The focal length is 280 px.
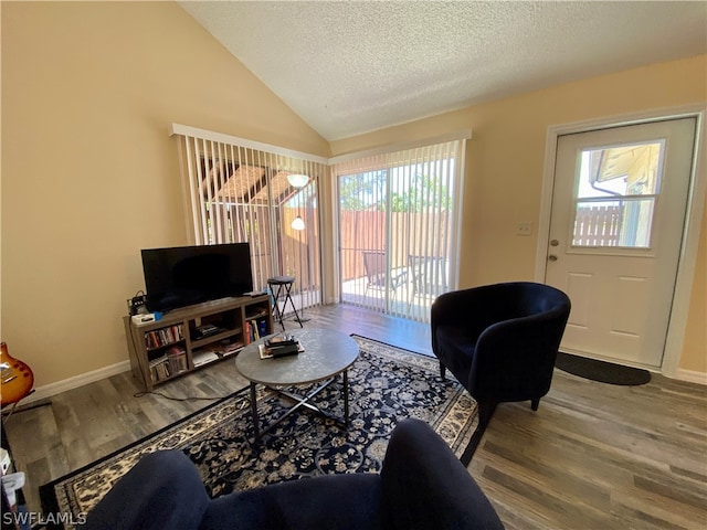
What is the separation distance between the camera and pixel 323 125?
3.84m

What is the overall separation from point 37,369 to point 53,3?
267 centimetres

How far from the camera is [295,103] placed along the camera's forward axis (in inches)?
138

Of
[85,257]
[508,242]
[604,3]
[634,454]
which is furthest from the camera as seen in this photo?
[508,242]

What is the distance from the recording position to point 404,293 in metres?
3.68

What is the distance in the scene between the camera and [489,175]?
2914 mm

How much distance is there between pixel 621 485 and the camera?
1.37m

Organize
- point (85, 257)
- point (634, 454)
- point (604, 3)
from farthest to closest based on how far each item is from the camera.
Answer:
point (85, 257) → point (604, 3) → point (634, 454)

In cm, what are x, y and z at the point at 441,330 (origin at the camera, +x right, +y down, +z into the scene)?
(67, 50, 214)

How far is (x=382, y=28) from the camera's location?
7.60ft

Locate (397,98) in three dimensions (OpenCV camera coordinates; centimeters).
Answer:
(48, -183, 309)

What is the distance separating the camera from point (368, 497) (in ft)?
3.05

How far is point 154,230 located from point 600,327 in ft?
13.8

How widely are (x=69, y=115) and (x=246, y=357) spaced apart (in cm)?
227

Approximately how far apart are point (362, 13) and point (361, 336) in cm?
293

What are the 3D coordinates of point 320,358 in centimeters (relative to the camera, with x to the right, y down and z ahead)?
(-21, 59, 178)

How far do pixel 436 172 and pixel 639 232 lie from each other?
1.85 metres

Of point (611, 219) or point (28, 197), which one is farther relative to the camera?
point (611, 219)

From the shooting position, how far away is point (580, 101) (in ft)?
7.92

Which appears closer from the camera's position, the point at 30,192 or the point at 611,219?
the point at 30,192

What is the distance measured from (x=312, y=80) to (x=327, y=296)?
287 cm

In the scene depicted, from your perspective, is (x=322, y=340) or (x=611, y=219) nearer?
(x=322, y=340)

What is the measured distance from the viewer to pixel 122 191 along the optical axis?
2396 millimetres
